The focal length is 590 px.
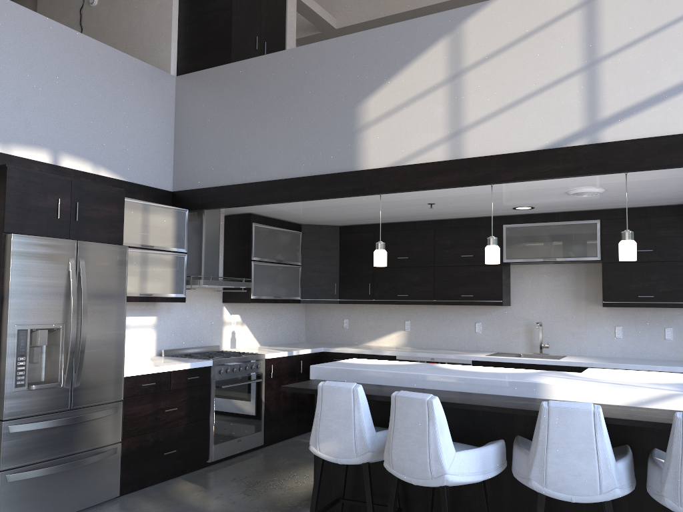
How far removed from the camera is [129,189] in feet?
16.6

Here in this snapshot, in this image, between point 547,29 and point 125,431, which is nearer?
point 547,29

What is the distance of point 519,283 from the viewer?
243 inches

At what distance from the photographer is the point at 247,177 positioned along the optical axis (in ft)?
16.7

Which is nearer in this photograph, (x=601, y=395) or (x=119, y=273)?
(x=601, y=395)

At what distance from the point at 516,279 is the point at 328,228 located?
2176 mm

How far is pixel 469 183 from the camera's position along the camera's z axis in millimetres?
4079

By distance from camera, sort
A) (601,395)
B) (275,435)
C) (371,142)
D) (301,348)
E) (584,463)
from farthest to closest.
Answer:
(301,348)
(275,435)
(371,142)
(601,395)
(584,463)

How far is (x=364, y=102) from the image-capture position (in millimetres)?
4557

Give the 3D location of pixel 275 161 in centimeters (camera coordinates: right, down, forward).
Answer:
(-55, -87, 494)

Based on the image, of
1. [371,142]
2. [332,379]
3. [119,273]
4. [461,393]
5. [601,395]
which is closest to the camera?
[601,395]

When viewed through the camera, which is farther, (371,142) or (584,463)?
(371,142)

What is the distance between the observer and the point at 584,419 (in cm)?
263

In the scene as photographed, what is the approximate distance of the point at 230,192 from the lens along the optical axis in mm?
5130

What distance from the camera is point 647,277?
17.4 ft

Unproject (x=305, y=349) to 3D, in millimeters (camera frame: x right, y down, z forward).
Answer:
(-382, 889, 6214)

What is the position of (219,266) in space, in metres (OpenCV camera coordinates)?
(-1.17, 0.01, 5.63)

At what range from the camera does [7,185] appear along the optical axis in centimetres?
352

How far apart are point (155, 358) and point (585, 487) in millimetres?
3659

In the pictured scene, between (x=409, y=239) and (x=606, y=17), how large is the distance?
3159mm

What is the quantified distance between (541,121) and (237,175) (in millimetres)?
2550

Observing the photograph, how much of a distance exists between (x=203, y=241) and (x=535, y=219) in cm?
322

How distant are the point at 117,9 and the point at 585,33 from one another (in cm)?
458
